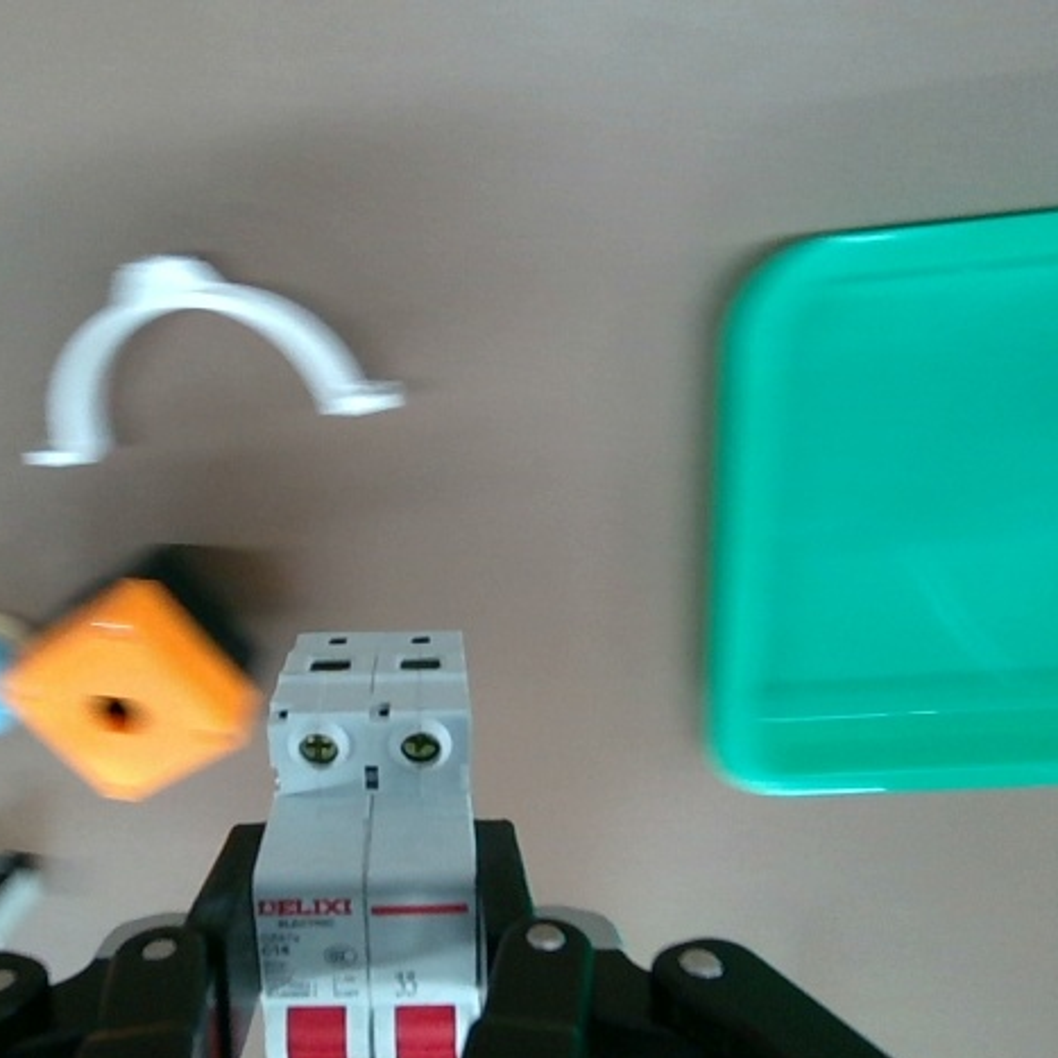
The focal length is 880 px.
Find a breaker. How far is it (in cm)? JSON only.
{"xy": [365, 905], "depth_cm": 13.8}
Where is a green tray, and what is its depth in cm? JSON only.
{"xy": [929, 572], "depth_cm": 39.4}
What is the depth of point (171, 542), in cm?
40.8
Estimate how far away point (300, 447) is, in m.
0.381
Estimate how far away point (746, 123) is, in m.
0.311
